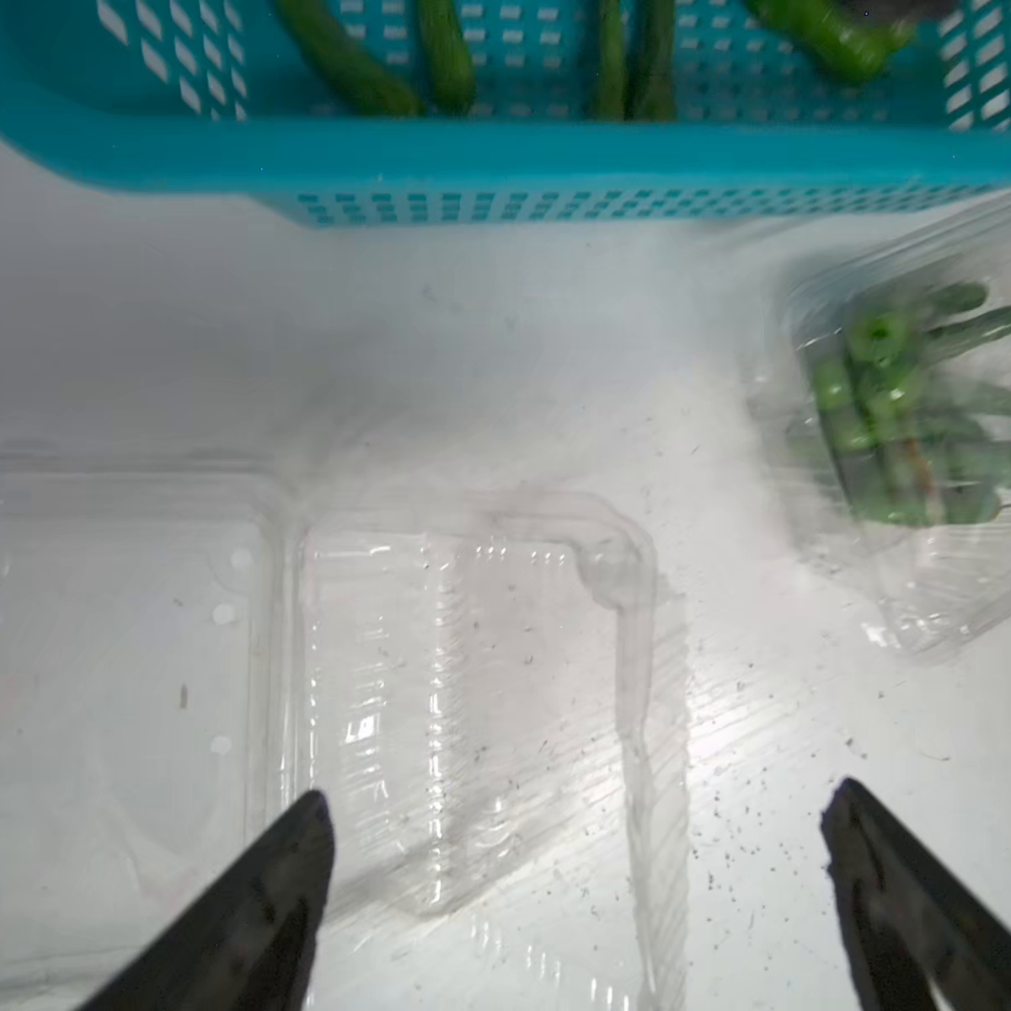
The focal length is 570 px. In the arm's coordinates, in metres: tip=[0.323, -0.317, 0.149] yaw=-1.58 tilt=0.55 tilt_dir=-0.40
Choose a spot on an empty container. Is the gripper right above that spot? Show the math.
Empty container: at (462, 700)
Where the gripper would land: (495, 645)
Gap right in the image ~ -0.012 m
Gap up in the image ~ -0.019 m
Image right, in the arm's axes = (cos(yaw), sin(yaw)) = (cos(-1.58), sin(-1.58)) = (-0.009, -1.000)
Image up, in the arm's axes = (-sin(yaw), cos(yaw)) = (1.000, -0.009)
Move = gap right * image right + gap up * image up = -0.012 * (-0.009, -1.000) + (-0.019) * (1.000, -0.009) = (-0.019, 0.012) m
Goal = tip + move = (0.323, -0.317) + (-0.019, 0.012) = (0.304, -0.305) m
Length of the move = sqrt((-0.019)**2 + 0.012**2) = 0.022 m
Lined up (within 0.02 m)? 0.022 >= 0.02, so no
